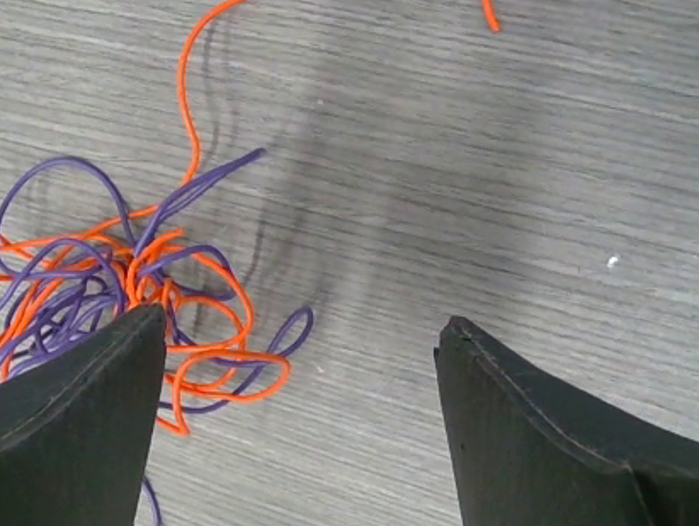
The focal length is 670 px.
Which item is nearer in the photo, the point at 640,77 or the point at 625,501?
the point at 625,501

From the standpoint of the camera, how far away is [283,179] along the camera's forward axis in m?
0.199

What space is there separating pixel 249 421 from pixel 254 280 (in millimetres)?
49

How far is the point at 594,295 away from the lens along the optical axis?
18.8 cm

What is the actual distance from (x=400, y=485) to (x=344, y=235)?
82 millimetres

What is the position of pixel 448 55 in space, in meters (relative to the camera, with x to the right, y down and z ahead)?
(0.027, -0.057, 0.182)

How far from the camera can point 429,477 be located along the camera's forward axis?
211 mm

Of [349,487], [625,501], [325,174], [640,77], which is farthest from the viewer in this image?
[349,487]

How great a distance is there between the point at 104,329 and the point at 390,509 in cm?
12.7

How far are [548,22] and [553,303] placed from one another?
7.6cm

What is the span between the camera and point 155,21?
0.646 ft

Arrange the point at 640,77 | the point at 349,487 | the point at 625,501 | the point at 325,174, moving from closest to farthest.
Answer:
the point at 625,501, the point at 640,77, the point at 325,174, the point at 349,487

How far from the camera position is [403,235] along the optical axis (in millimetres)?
195

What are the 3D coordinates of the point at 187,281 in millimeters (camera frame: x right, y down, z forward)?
(-53, 6, 214)

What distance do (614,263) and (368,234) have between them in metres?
0.068

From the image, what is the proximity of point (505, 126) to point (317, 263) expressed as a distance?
0.220 feet

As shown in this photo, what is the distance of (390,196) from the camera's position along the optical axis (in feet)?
0.635

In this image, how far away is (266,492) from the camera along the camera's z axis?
0.225m

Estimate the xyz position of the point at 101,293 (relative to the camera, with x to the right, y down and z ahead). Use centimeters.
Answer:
(-8.1, 1.0, 21.2)

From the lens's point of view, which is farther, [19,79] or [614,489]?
[19,79]

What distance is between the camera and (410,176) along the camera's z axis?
0.191 metres

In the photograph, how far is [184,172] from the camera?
8.10 inches

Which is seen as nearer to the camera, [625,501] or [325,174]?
[625,501]
